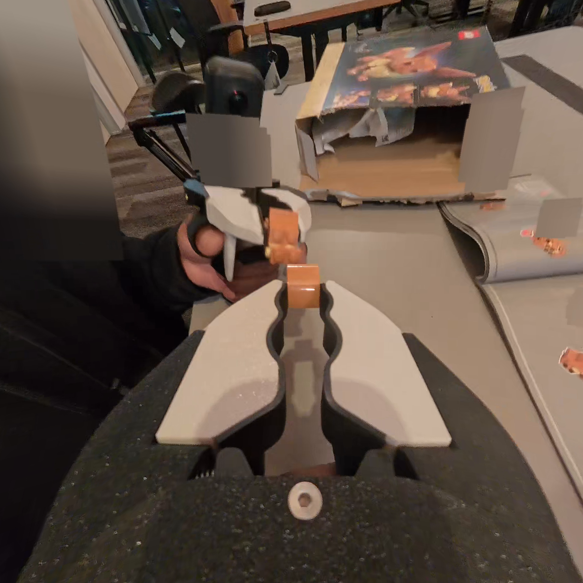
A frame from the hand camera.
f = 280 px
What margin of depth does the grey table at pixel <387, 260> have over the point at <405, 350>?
approx. 23.0 cm
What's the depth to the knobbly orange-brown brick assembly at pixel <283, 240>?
approx. 16.0 cm
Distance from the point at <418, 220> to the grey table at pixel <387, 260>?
approx. 7.6 cm
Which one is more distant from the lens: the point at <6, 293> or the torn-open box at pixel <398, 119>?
the torn-open box at pixel <398, 119>
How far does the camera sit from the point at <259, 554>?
approx. 4.2 cm
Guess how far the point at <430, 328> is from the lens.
approx. 25.8 cm
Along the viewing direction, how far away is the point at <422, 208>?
approx. 35.5 cm
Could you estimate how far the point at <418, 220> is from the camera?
approx. 34.4 cm
